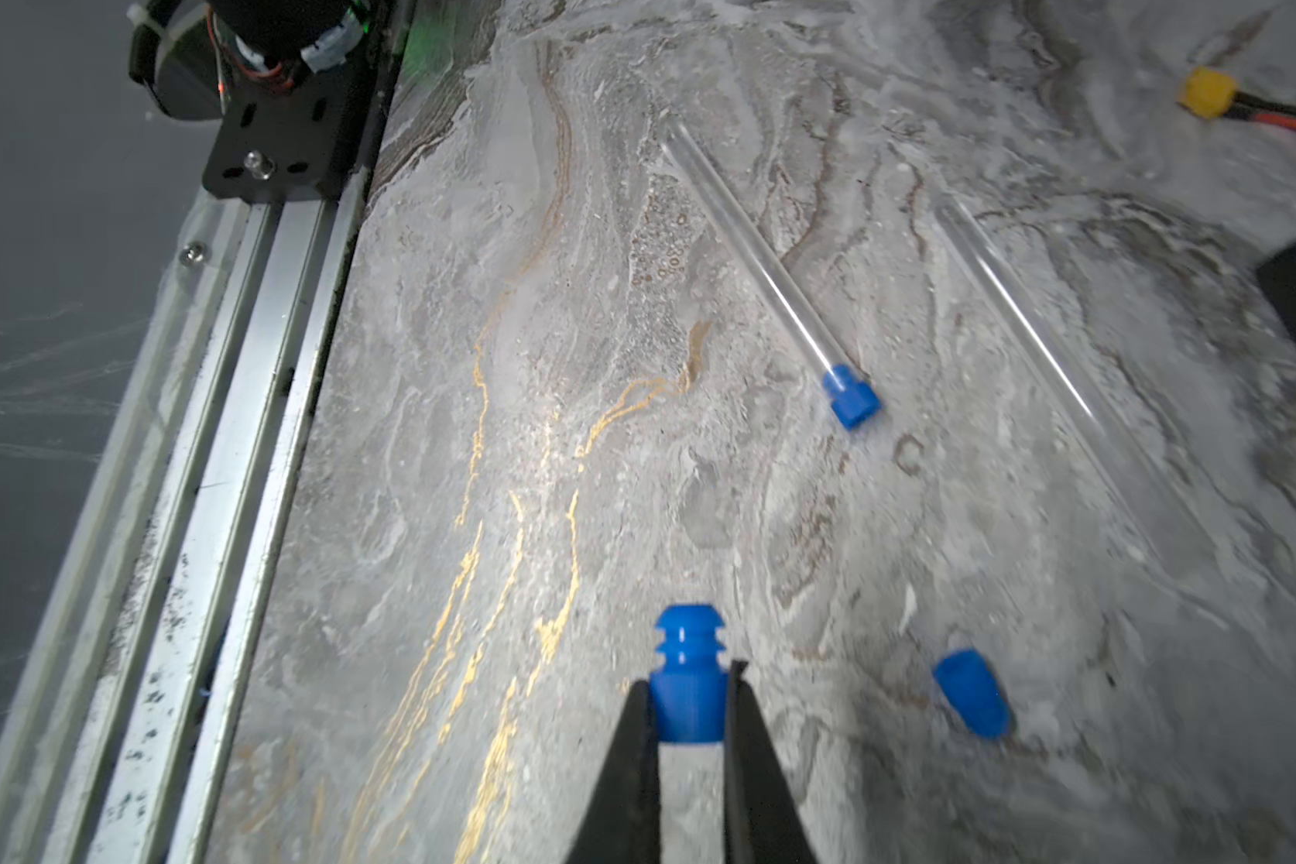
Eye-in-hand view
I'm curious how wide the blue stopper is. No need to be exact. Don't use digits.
thirteen millimetres
